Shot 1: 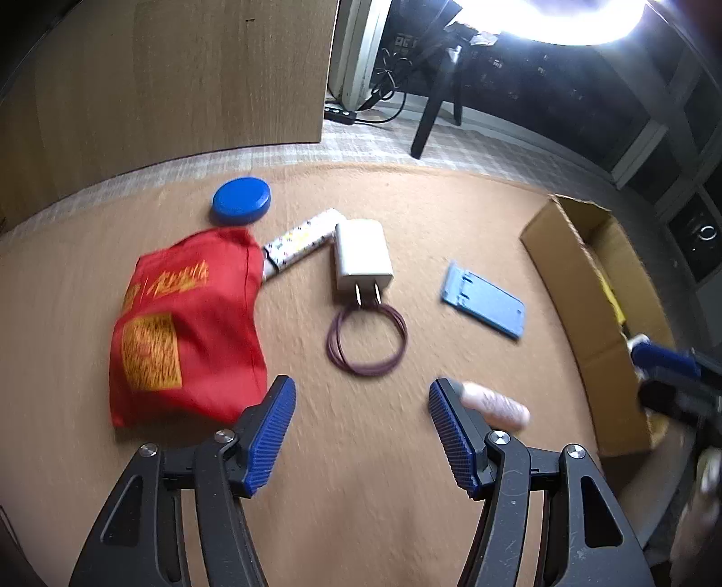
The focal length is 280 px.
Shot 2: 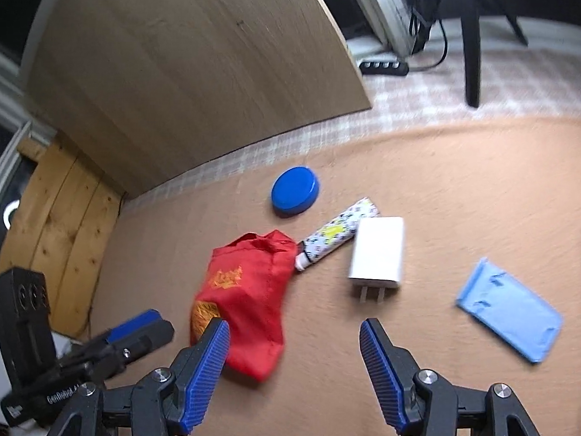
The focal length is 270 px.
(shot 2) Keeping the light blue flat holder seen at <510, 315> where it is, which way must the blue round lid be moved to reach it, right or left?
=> right
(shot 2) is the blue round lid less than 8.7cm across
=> yes
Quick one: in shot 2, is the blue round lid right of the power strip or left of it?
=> left
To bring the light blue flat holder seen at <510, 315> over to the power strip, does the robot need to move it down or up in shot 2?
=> up
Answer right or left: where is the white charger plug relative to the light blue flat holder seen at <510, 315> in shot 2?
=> left
